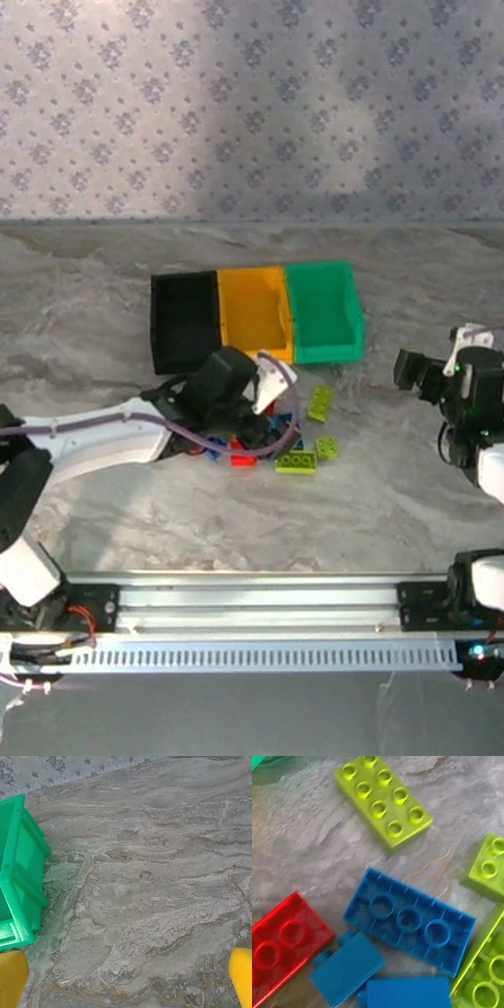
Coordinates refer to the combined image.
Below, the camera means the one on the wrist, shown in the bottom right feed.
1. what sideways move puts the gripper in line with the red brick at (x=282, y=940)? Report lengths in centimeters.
4.8 centimeters left
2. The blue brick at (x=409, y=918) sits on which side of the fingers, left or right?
right
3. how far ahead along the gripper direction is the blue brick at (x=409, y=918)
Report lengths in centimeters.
~5.6 centimeters
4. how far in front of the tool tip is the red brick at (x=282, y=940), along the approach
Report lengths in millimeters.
~42 millimeters
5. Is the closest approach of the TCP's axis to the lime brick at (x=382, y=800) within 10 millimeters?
no
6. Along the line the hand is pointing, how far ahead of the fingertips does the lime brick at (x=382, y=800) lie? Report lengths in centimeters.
~10.4 centimeters
